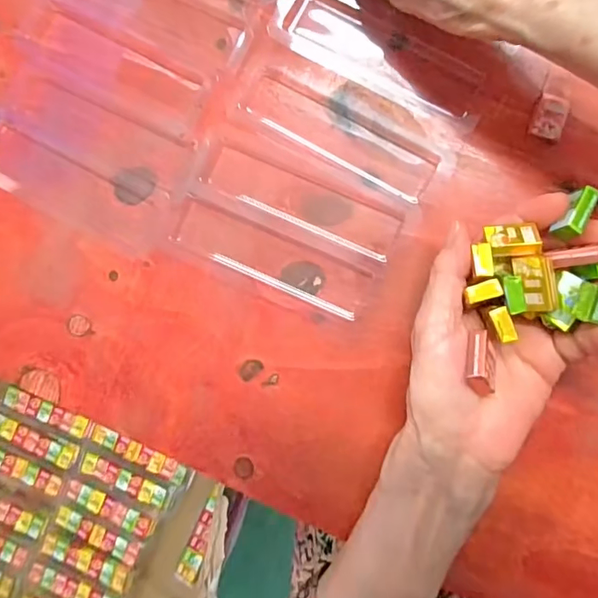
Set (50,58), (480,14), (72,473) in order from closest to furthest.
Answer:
(480,14) → (50,58) → (72,473)

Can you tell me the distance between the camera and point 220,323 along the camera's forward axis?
305 millimetres

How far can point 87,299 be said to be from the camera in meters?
0.319

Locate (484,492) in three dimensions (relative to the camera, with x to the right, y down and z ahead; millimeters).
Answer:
(88, 89, 246)

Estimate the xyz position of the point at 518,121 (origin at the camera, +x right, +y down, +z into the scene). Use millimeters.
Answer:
(127, -103, 268)

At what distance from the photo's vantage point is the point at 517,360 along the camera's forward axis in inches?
9.73

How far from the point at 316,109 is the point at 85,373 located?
0.714 feet

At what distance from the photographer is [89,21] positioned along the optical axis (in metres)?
0.306

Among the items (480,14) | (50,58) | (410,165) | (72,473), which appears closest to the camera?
(480,14)

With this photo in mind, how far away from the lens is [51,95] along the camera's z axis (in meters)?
0.316

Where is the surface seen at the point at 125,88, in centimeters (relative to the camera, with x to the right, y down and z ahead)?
(-11.2, -13.7, 30.6)

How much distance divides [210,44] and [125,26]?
0.195 feet

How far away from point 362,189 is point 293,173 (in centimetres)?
4.3

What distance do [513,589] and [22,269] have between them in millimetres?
344

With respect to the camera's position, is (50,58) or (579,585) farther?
(50,58)

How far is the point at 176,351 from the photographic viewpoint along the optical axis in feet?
1.020

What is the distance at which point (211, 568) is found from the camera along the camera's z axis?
38.1cm

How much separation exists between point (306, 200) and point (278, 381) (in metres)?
0.109

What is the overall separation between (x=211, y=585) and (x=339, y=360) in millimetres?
205

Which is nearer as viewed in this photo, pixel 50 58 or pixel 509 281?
pixel 509 281

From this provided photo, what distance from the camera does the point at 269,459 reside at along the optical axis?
0.997 ft

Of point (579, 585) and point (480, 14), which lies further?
point (579, 585)

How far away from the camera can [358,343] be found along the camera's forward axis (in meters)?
0.291
